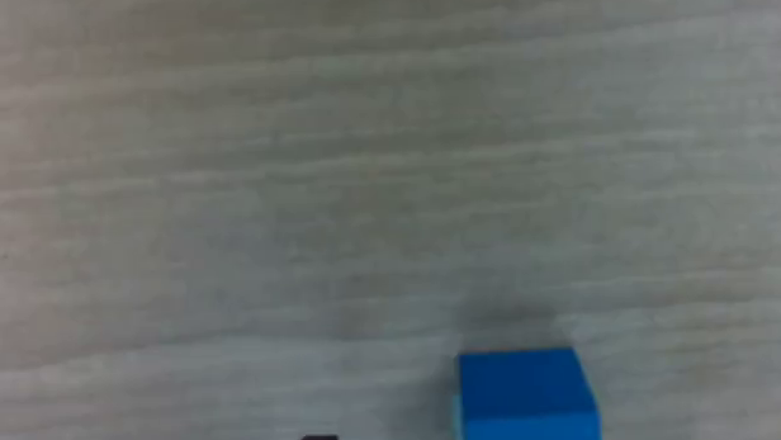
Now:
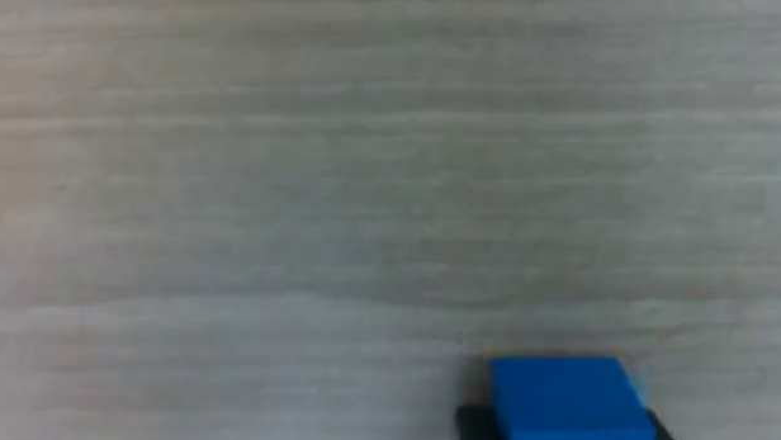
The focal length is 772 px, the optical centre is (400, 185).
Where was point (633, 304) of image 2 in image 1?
[555, 318]
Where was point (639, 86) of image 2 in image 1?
[537, 118]
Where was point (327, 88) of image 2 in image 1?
[251, 142]
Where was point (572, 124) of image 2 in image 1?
[481, 157]
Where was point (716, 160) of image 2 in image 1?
[614, 179]
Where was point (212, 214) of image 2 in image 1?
[152, 270]
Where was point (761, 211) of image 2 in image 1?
[660, 222]
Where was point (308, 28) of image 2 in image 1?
[228, 88]
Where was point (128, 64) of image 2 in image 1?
[59, 135]
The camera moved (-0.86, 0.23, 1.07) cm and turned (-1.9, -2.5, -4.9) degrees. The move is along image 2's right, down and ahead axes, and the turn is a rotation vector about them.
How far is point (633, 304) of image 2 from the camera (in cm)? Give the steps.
Same point in image 1: (555, 318)
Lens distortion: small
With the camera's turn undone = (555, 318) rotated by (1.9, 2.5, 4.9) degrees = (578, 307)
Shift in x = 578 - 633 = -55 px
Pixels from centre = 578 - 400 = 178 px
Depth = (focal length × move right - pixels from centre × move ahead) / shift = (772 × (-0.86) - 178 × 1.07) / (-55) = (-663.92 - 190.46) / (-55) = -854.38 / (-55) = 15.5 cm
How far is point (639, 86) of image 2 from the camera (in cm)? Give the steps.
Same point in image 1: (537, 118)
Lens distortion: small
With the camera's turn undone = (537, 118) rotated by (1.9, 2.5, 4.9) degrees = (579, 105)
Shift in x = 579 - 639 = -60 px
Pixels from centre = 579 - 400 = 179 px
Depth = (focal length × move right - pixels from centre × move ahead) / shift = (772 × (-0.86) - 179 × 1.07) / (-60) = (-663.92 - 191.53) / (-60) = -855.45 / (-60) = 14.3 cm
